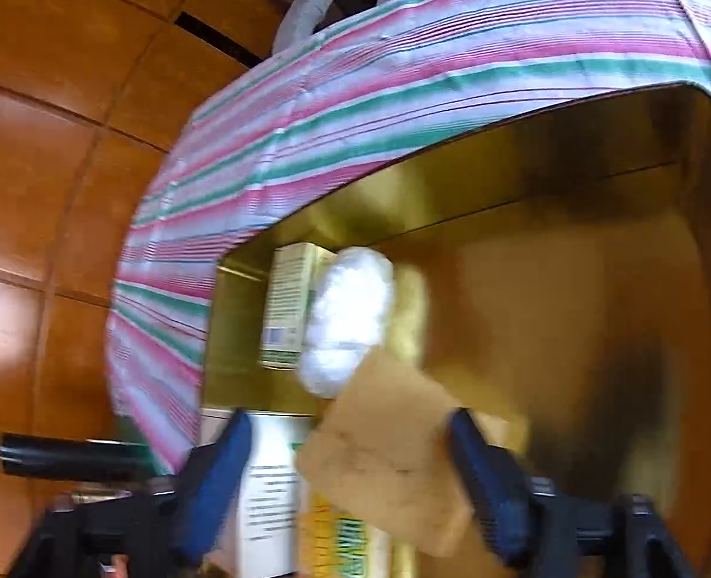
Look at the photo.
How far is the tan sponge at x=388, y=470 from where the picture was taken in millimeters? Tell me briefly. Looks like 122 millimeters.
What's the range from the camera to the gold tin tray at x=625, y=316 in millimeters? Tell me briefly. 113 millimeters or so.
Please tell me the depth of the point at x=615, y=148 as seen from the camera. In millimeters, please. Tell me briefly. About 111 millimeters.
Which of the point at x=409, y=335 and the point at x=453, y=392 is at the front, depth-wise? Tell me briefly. The point at x=453, y=392, by the look of it.
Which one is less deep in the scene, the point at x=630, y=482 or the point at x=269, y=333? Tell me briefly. The point at x=630, y=482, I think.
